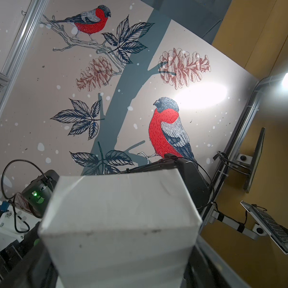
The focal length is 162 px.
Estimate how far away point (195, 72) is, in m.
0.725
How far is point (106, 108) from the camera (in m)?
0.705
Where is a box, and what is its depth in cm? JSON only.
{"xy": [120, 211], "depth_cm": 7.7}
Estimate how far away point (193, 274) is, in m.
0.080
